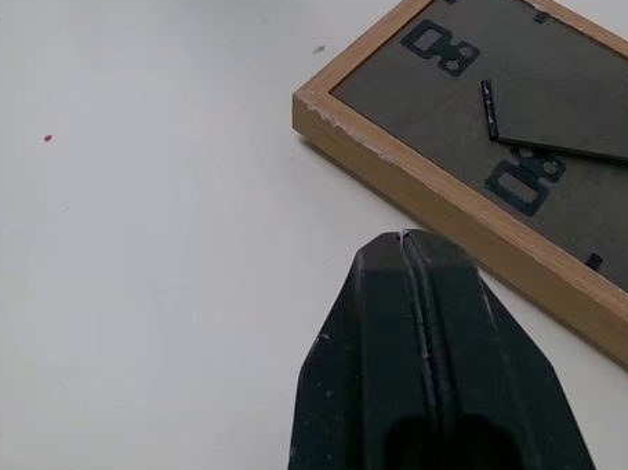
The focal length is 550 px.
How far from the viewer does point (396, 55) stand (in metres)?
0.21

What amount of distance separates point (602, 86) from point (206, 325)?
173mm

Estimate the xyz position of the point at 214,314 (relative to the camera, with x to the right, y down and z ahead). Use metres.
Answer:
(-0.032, 0.026, 0.182)

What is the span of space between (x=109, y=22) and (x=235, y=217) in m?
0.11

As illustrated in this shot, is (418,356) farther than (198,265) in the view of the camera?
No

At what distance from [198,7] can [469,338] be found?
225mm

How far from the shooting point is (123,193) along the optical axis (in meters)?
0.20

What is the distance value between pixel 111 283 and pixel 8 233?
41 millimetres

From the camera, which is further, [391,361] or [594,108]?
[594,108]

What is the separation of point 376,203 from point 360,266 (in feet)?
0.43

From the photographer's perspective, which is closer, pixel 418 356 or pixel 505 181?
pixel 418 356

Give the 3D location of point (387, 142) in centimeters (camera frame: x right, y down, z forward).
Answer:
(2.6, -3.3, 18.8)

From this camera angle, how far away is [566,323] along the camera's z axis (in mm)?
188

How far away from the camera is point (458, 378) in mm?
61

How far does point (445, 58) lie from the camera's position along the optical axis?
20.9cm

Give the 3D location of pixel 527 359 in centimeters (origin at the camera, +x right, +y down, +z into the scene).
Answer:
(2.7, 1.5, 6.7)

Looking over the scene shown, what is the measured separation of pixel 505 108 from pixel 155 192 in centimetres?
13.3

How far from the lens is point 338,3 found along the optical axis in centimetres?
25.3

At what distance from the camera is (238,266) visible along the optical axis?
190 mm

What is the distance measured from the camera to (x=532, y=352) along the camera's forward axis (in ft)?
0.22

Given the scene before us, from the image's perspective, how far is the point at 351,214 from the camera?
0.20 m
